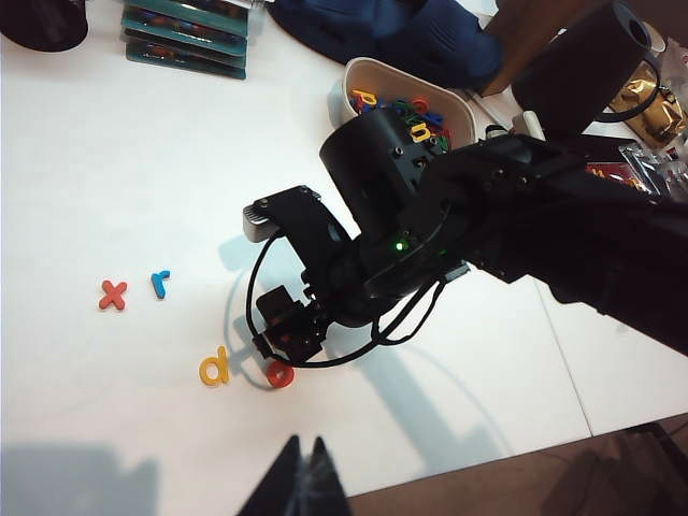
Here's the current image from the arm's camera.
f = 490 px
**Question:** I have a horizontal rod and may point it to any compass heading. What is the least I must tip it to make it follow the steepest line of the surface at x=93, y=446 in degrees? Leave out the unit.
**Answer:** 0

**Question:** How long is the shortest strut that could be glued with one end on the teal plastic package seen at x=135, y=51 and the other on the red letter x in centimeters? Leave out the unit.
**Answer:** 26.3

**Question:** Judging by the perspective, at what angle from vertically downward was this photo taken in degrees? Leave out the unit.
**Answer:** 35

